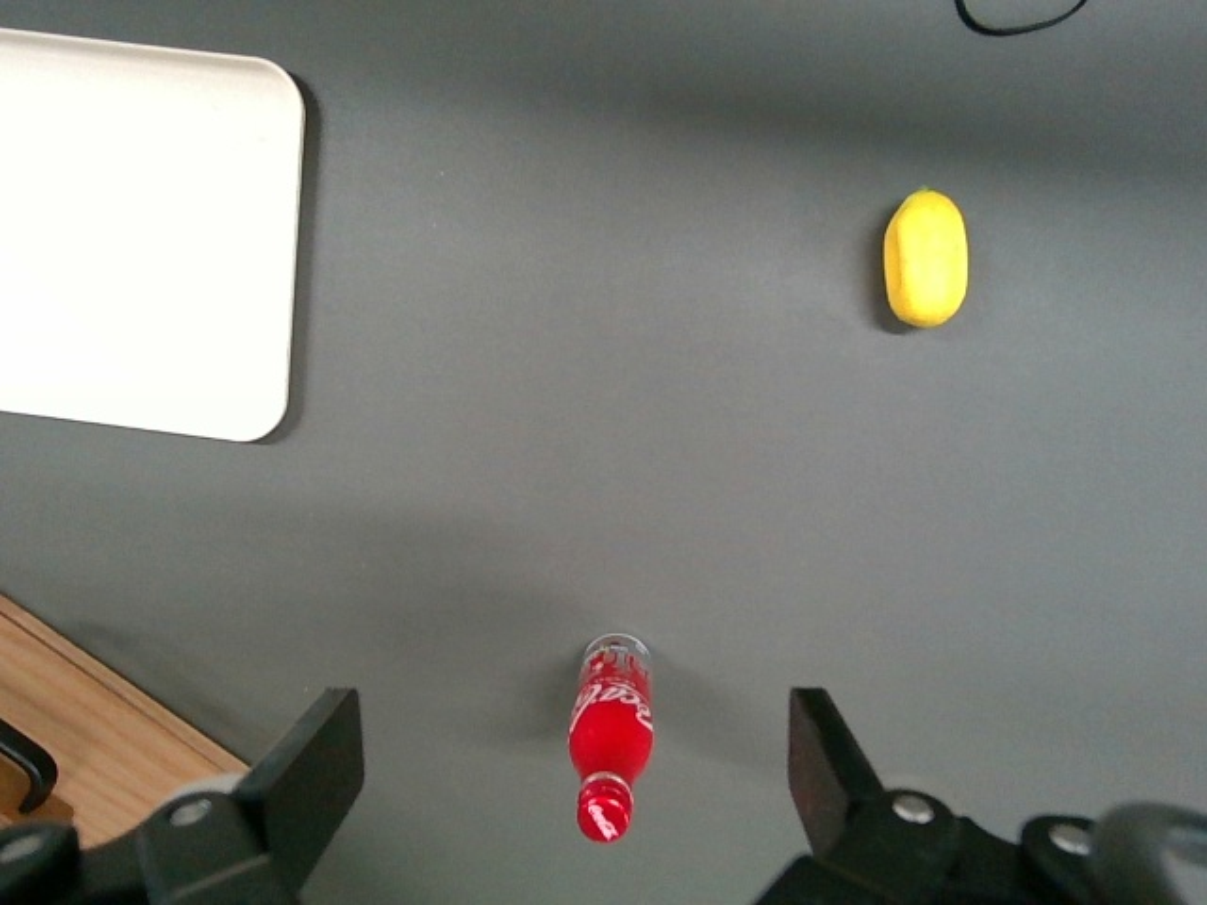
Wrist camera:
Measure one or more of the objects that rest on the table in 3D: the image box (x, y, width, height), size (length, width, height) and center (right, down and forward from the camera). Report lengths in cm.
1. red coca-cola bottle: [568, 634, 86, 209], [4.8, 4.4, 17.9], [0.6, 16.5, 45.6] cm

